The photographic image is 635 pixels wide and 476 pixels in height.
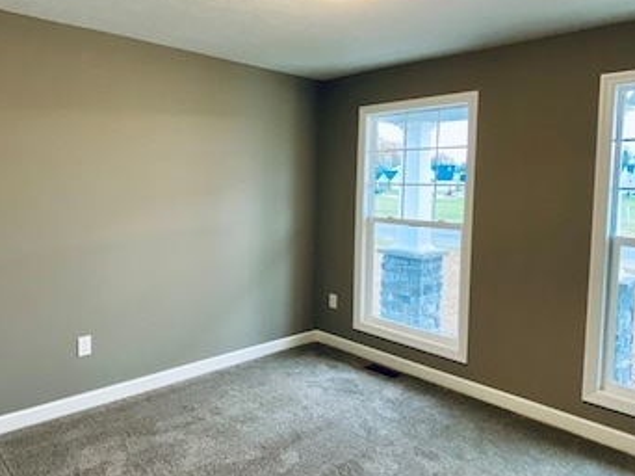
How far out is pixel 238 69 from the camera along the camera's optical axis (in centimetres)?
383

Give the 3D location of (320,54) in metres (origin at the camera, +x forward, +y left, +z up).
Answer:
(3.65, 0.00, 1.31)

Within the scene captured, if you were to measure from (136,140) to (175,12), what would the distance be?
0.92 m

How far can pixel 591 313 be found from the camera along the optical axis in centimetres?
322

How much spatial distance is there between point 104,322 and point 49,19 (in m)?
1.85

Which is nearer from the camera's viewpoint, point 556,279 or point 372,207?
point 556,279

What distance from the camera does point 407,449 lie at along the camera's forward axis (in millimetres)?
2977

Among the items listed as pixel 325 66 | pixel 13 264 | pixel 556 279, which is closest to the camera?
pixel 13 264

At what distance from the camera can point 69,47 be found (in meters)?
2.84

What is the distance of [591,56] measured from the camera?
310cm

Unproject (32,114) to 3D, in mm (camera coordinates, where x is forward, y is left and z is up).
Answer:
(2734, 1619, 701)

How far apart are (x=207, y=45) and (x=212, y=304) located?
185 centimetres

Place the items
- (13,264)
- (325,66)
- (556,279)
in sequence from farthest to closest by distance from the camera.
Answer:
(325,66), (556,279), (13,264)

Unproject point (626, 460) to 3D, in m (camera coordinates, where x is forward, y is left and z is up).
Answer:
(3.05, -1.63, -1.17)

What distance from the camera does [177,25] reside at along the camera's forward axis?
114 inches

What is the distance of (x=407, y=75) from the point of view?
393 centimetres

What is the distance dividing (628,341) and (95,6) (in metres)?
3.48

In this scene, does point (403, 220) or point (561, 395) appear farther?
point (403, 220)

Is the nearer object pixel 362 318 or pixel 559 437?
pixel 559 437

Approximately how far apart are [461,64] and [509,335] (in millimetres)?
1844

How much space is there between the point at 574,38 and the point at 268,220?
2.41m

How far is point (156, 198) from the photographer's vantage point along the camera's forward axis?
134 inches

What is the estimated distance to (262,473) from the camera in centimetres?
264
